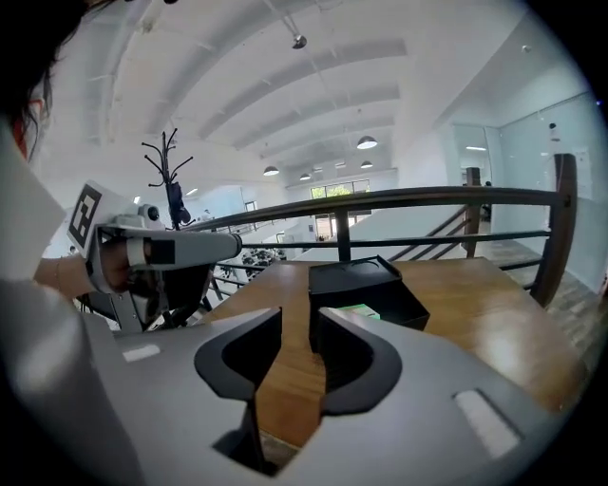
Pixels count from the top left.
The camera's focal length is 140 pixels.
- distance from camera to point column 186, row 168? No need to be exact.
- about 11ft
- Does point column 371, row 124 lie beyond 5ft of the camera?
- yes
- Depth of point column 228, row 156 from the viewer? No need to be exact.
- about 14ft
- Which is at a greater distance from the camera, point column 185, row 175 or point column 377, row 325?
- point column 185, row 175
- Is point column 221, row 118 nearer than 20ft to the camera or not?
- yes
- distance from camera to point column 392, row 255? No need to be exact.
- about 6ft
